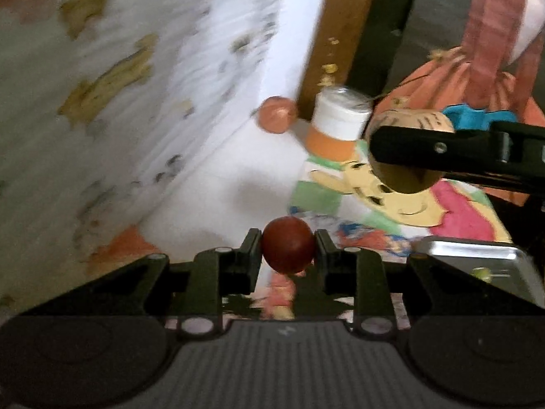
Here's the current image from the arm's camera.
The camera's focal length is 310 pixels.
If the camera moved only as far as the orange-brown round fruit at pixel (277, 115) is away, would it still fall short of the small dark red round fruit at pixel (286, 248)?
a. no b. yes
a. no
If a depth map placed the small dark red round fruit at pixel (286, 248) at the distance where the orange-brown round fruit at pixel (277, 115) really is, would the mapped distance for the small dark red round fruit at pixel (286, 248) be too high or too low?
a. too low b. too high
b. too high
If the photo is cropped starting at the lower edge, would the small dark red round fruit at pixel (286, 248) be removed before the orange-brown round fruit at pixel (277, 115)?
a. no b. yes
b. yes
